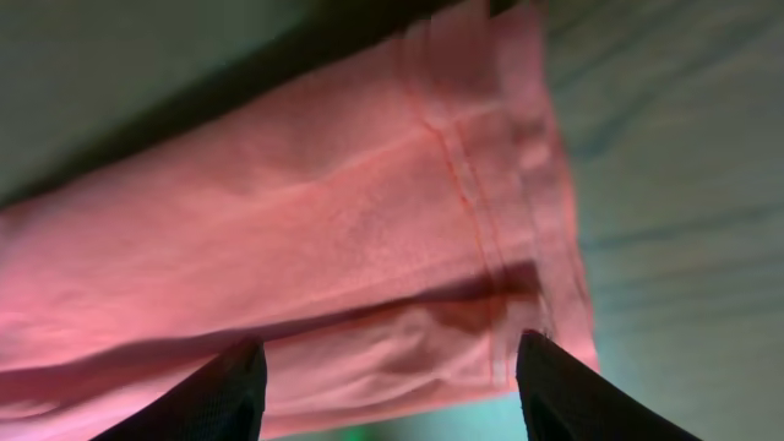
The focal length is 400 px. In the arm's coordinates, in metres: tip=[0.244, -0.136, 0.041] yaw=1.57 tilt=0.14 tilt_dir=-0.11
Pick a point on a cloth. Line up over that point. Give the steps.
Cloth: at (344, 226)
Where the gripper would land: (391, 242)
Error right in the picture ≈ -0.016 m
Error up in the picture ≈ 0.007 m
Picture right, in the arm's axes = (cos(yaw), sin(yaw)) = (cos(1.57), sin(1.57)) = (0.001, 1.000)
Picture up, in the arm's axes = (-sin(yaw), cos(yaw)) = (-1.000, 0.001)
Move = error right × picture right + error up × picture up = -0.016 × (0.001, 1.000) + 0.007 × (-1.000, 0.001) = (-0.007, -0.016) m
Goal = tip + move = (0.244, -0.136) + (-0.007, -0.016) = (0.237, -0.152) m
Distance to move = √((-0.007)² + (-0.016)²) = 0.017 m
Already lined up (within 0.02 m)? 0.017 < 0.02, so yes
